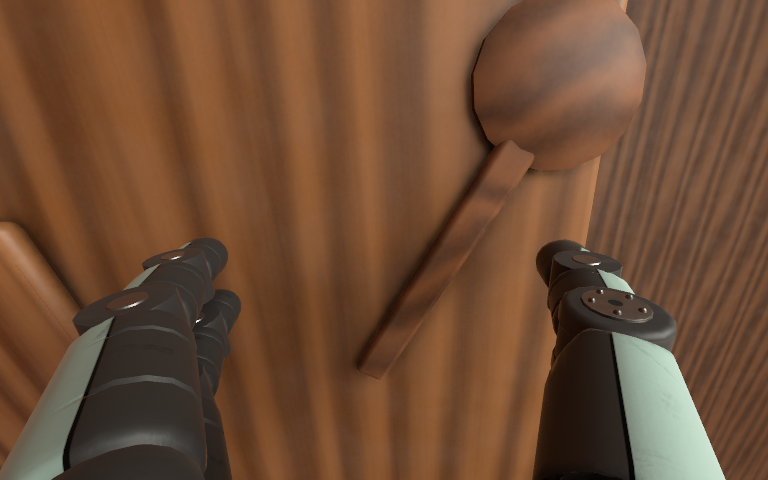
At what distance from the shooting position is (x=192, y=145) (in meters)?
0.174

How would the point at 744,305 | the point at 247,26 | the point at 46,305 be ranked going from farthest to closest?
the point at 744,305 > the point at 46,305 > the point at 247,26

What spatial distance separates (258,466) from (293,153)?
11.23 inches

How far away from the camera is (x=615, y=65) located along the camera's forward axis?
15.0 cm

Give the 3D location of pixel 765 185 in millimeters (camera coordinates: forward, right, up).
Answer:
(1081, 1439, 206)

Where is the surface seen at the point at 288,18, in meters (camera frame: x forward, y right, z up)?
(0.153, -0.051, 0.119)

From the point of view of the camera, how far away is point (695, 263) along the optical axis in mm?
1185

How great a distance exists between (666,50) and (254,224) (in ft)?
4.578

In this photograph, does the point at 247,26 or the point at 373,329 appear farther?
the point at 373,329

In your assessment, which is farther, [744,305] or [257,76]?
[744,305]

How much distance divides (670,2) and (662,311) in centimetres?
138.1

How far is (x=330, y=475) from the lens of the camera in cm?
27.1

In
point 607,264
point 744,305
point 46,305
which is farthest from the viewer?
point 744,305

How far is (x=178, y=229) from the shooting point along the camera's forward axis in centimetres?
19.1

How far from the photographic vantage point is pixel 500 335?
0.220 metres

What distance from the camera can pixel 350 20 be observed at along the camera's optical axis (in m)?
0.154

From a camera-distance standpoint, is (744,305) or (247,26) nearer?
(247,26)

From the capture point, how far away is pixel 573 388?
0.063m

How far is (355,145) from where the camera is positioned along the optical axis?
0.573 ft

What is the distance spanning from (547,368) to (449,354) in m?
0.081

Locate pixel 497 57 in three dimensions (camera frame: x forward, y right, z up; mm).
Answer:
(152, 60, 97)

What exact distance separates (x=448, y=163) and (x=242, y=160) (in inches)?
5.02

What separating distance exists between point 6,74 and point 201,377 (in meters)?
0.217
